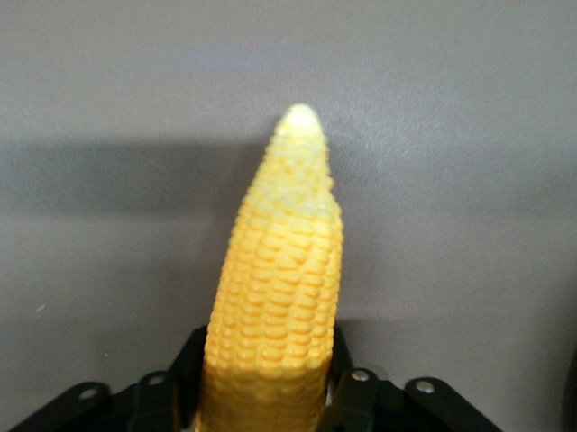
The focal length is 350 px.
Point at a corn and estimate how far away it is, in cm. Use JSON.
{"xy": [269, 339], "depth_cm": 11.3}
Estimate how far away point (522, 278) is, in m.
0.154
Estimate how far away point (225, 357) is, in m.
0.116
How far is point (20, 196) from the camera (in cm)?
13.8
